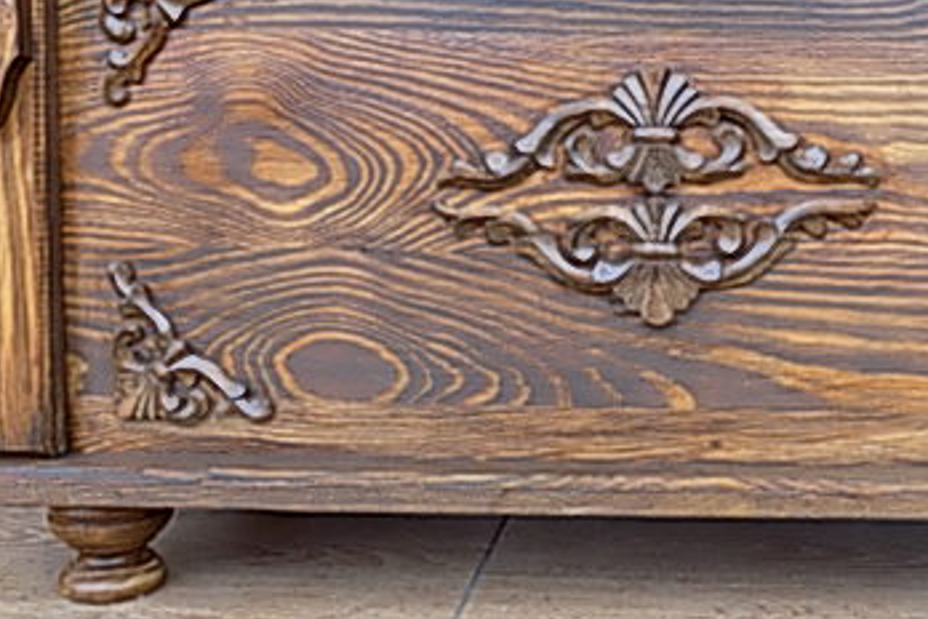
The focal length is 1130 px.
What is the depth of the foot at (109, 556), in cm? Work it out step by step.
Opposite edges: (46, 516), (172, 516)
Physical size ≈ 7.9 cm
Size in the image = 172 - 46 = 126 px
Distance from the camera = focal length × physical size / size in the image = 1130 × 7.9 / 126 = 70.8 cm
